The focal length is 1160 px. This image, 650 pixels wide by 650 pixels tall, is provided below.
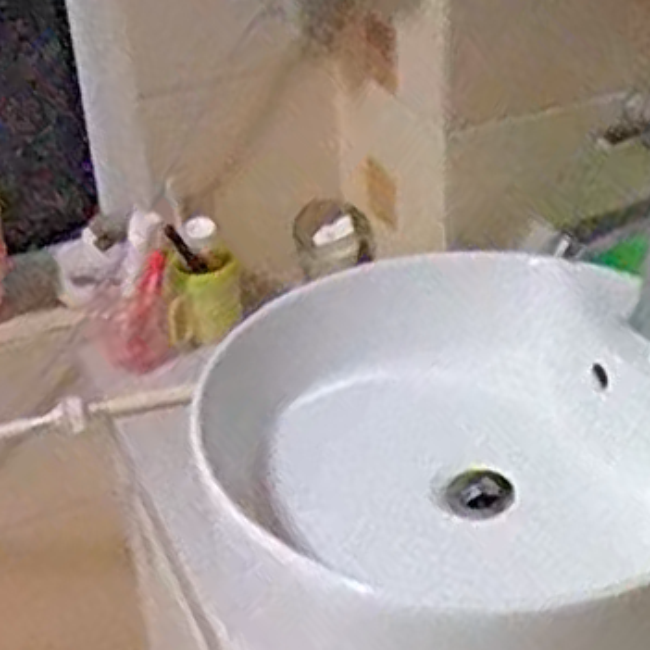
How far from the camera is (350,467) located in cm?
105.4

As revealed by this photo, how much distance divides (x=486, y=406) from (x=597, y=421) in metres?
0.101

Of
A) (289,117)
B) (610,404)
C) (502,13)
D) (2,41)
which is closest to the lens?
(610,404)

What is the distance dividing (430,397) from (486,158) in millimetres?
294

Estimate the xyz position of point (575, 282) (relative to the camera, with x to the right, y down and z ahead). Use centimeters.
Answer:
(22.6, -3.9, 104.7)

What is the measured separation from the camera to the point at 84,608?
1559mm

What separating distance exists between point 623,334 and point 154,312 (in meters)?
0.525

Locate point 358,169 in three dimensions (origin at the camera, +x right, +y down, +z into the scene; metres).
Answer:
(0.038, -0.178, 1.314)

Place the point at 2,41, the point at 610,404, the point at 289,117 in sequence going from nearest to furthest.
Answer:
the point at 610,404 → the point at 289,117 → the point at 2,41

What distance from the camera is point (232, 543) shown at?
0.936 meters

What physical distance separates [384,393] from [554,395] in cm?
15.7

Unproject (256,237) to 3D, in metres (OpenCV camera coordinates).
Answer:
(-0.082, -0.105, 1.388)

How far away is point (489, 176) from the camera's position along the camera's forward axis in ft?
4.022

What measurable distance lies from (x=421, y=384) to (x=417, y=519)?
0.412 ft

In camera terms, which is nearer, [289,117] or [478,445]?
[478,445]

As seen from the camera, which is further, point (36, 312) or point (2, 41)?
point (2, 41)

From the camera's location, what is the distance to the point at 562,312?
1044mm

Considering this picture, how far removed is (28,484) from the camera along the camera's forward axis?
1.398 m

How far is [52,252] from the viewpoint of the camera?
4.467 feet

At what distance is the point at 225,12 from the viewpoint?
3.858 ft

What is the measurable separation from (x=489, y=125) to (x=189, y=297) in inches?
14.95

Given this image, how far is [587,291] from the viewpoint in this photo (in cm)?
103.6

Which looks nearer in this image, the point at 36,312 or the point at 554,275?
the point at 554,275
